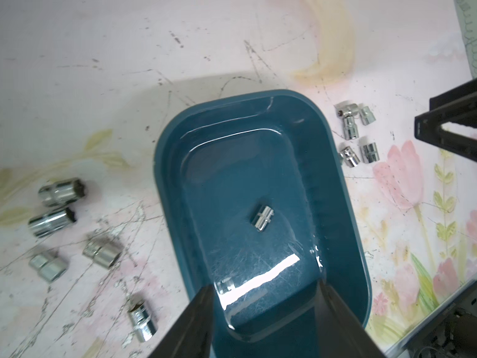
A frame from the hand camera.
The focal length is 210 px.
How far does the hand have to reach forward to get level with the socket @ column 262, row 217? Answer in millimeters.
About 129mm along the axis.
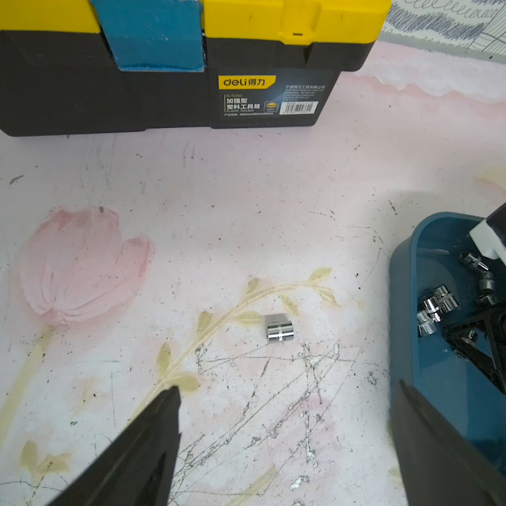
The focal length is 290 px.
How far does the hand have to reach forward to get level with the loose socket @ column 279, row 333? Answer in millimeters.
About 148mm along the axis.
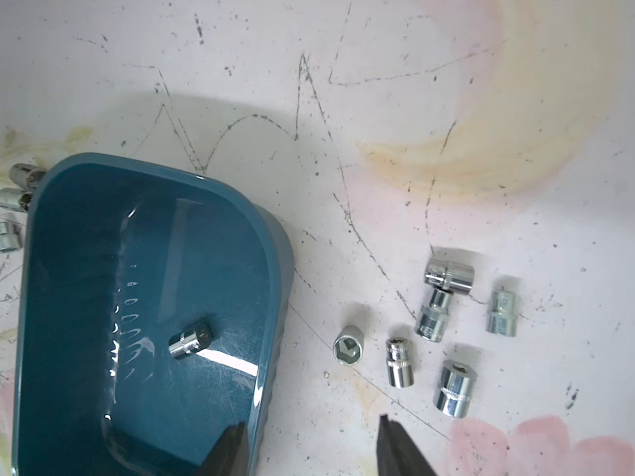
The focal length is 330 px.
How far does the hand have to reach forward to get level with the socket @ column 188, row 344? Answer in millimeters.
About 121mm along the axis.
